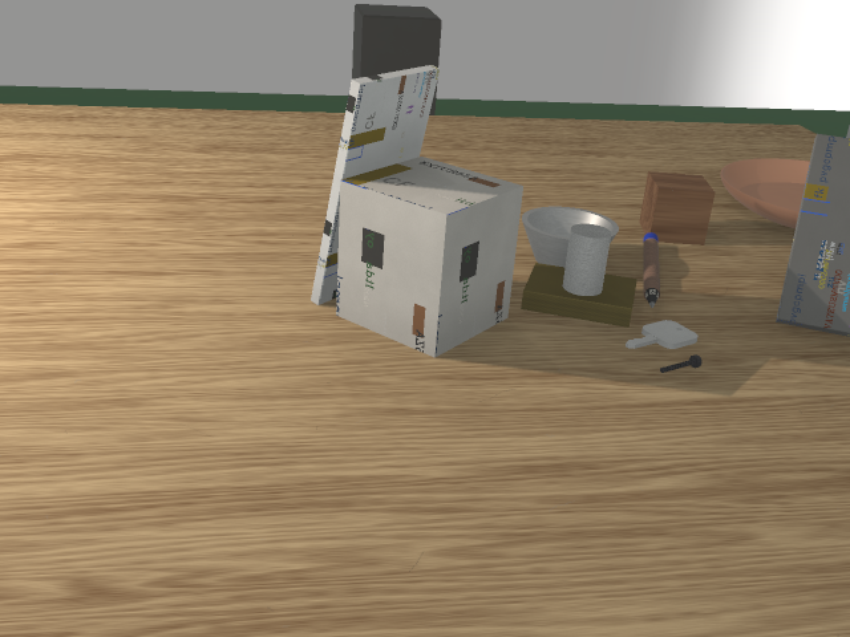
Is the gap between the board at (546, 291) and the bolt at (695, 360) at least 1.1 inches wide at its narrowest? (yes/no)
yes

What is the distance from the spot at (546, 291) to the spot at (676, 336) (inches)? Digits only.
3.2

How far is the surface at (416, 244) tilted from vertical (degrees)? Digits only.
0

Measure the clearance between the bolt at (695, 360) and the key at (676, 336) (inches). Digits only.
0.7

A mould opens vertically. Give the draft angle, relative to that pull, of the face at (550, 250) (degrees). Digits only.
25

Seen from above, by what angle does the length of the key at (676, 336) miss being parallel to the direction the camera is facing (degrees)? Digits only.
56

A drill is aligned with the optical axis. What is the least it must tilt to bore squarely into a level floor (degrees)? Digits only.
64

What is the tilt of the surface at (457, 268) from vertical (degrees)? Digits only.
0

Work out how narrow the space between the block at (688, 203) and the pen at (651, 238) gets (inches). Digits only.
0.3

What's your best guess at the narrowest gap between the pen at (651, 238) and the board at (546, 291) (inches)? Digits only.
0.2

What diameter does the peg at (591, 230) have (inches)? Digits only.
1.0

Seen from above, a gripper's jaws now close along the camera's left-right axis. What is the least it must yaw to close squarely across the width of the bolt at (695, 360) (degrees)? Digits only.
57

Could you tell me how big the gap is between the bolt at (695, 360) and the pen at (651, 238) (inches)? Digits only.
2.5

